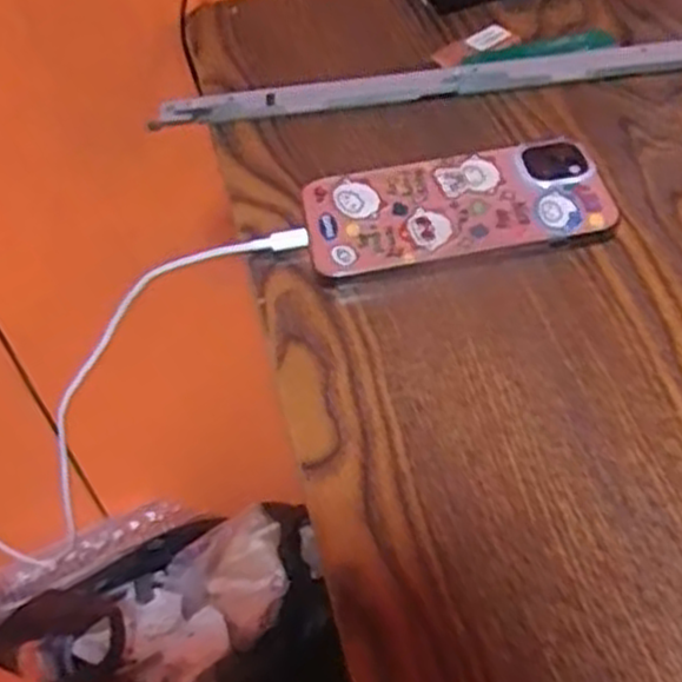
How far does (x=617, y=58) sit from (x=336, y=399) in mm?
264

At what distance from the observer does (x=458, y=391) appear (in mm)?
370

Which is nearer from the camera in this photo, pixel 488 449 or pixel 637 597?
pixel 637 597

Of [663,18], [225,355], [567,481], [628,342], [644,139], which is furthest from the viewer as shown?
[225,355]

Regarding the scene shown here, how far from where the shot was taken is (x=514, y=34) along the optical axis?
0.519m

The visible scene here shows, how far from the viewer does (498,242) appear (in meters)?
0.411

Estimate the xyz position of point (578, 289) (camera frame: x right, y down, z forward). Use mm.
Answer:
(106, -23, 394)

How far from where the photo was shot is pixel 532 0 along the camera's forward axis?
1.790 feet

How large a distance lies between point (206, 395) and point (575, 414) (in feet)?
2.314

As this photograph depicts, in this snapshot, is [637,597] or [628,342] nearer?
[637,597]

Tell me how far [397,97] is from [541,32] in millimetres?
99

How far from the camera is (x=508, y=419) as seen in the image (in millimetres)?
356

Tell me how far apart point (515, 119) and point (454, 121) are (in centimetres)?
3.3

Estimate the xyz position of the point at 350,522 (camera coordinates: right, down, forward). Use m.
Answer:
(0.004, 0.069, 0.336)

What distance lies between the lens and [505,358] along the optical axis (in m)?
0.375

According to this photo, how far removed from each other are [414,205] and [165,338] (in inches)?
21.28

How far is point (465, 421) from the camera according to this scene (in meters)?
0.361

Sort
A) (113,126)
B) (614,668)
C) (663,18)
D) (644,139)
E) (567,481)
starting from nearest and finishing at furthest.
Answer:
(614,668)
(567,481)
(644,139)
(663,18)
(113,126)

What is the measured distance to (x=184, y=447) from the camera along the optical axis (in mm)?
1049

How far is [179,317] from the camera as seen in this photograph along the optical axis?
0.904 m

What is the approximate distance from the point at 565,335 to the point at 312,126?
198 millimetres

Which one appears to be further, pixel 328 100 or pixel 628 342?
pixel 328 100

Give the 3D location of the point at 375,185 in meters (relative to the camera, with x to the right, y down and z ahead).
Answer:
(0.017, -0.076, 0.440)
